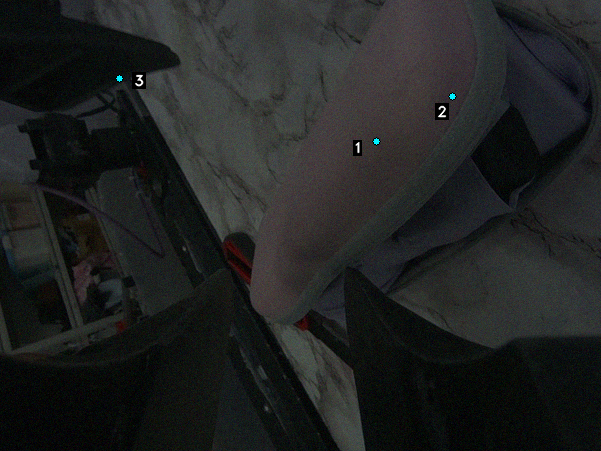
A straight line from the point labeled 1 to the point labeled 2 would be 2.5 cm long.
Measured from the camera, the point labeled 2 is 9.8 cm away.
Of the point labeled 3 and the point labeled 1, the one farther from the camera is the point labeled 3.
